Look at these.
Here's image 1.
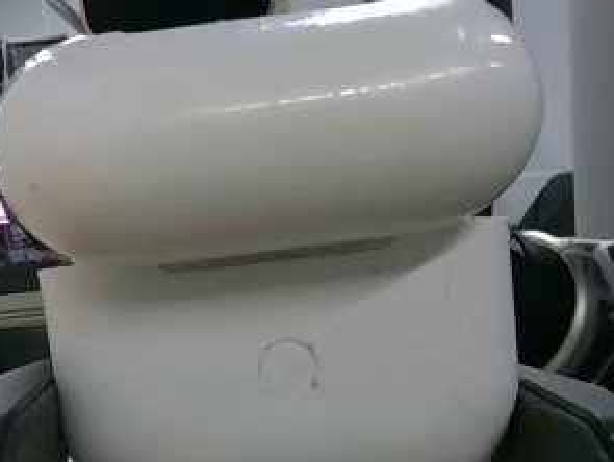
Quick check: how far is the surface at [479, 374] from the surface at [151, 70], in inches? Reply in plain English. The distance from the surface at [479, 374] to the surface at [151, 70] is 1.8 inches.
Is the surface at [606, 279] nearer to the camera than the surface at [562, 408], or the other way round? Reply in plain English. Looking at the surface at [562, 408] and the surface at [606, 279], what sits nearer the lens is the surface at [562, 408].
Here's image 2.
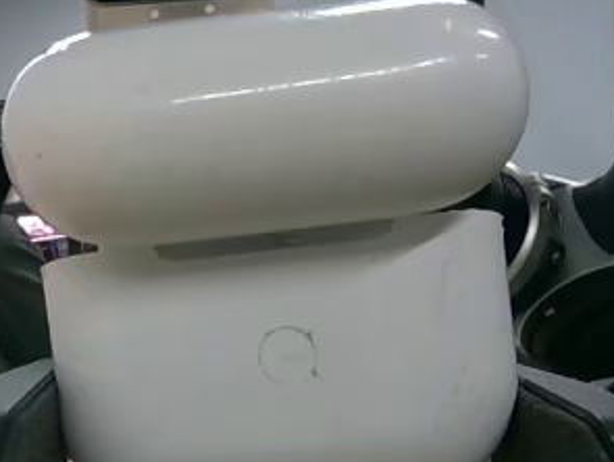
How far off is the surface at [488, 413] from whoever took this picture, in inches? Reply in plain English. The surface at [488, 413] is at a depth of 3.5 inches.
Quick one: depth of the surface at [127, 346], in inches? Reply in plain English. Relative to the camera, the surface at [127, 346] sits at a depth of 3.4 inches.
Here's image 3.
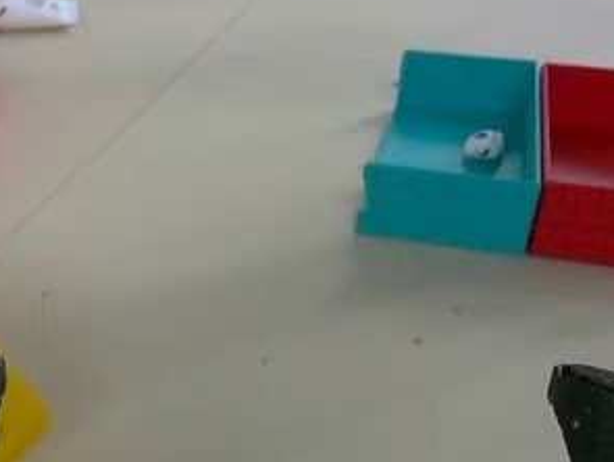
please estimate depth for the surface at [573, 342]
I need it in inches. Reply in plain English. From the look of it, the surface at [573, 342] is 14.2 inches from the camera.
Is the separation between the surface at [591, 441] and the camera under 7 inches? Yep
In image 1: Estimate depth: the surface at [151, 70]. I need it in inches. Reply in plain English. From the lens, the surface at [151, 70] is about 3.0 inches away.
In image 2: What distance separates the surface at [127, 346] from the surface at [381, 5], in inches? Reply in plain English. The surface at [381, 5] lies at a distance from the surface at [127, 346] of about 1.7 inches.
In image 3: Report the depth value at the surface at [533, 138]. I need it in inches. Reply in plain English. Relative to the camera, the surface at [533, 138] sits at a depth of 17.7 inches.
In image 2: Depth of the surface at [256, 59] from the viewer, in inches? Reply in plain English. The distance between the camera and the surface at [256, 59] comes out to 3.2 inches.
